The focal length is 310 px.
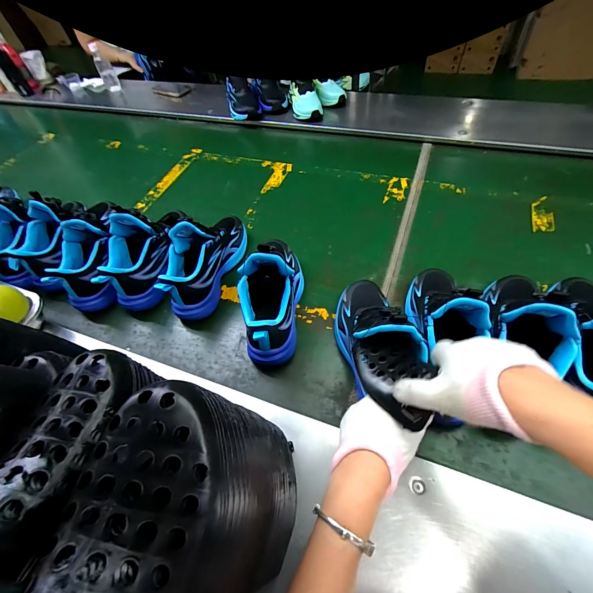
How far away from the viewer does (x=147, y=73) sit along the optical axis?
152.2 cm

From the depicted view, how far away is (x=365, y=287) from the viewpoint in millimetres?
516

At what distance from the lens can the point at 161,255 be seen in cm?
60.2

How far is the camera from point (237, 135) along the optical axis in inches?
41.84

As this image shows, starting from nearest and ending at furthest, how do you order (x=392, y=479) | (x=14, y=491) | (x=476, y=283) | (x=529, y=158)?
(x=14, y=491), (x=392, y=479), (x=476, y=283), (x=529, y=158)

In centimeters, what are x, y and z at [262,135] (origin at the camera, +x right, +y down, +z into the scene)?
(-11.3, -53.8, 104.7)

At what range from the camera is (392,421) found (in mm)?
323

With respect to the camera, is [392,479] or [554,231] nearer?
[392,479]

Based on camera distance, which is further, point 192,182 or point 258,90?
point 258,90

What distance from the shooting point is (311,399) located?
476mm

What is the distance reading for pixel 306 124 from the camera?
98.3 cm

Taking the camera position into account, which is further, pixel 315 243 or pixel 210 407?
pixel 315 243

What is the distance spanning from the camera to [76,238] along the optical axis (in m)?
0.59

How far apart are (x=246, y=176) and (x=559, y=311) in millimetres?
739

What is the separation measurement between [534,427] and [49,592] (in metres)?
0.29

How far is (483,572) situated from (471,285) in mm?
406

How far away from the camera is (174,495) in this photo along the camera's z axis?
0.18 m

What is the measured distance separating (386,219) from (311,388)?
16.45 inches

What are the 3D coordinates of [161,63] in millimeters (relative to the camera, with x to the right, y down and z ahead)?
(-662, -1143, 1537)

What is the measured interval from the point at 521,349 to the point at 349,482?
19.8 cm

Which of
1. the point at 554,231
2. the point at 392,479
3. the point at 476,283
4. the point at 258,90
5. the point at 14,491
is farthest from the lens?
the point at 258,90

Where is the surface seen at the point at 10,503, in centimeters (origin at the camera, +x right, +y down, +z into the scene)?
(-16.4, 11.9, 18.1)

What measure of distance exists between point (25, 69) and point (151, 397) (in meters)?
1.93
